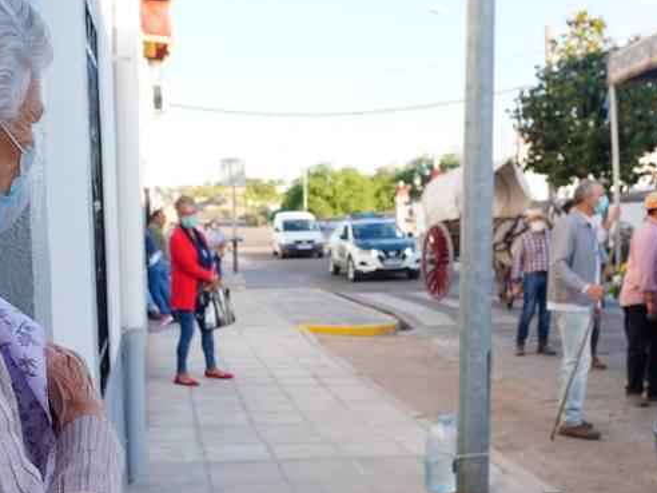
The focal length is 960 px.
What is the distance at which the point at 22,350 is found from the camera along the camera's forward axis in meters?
1.26

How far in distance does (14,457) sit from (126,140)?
19.1 ft

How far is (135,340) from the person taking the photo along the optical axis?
587 cm

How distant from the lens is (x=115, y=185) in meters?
5.90

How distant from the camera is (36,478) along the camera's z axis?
3.31ft

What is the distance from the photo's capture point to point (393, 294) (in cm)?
2133

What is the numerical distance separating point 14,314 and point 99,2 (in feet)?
12.5

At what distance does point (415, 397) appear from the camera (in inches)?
380

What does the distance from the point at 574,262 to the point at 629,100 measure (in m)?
19.3

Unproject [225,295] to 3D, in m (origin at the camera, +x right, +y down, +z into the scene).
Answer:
(-1.18, 0.57, 10.70)

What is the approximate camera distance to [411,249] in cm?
2539

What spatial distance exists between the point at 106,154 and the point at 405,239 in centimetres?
2071

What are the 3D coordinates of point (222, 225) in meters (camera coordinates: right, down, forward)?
(-7.16, -1.34, 63.18)

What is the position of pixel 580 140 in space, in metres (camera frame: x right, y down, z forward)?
(6.41, -2.66, 25.89)

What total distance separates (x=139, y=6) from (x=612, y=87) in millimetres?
10969

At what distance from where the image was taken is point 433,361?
1222 cm

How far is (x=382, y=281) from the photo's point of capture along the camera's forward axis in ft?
83.1

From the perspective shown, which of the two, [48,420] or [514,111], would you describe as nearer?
[48,420]

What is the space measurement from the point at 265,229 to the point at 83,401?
73436 mm
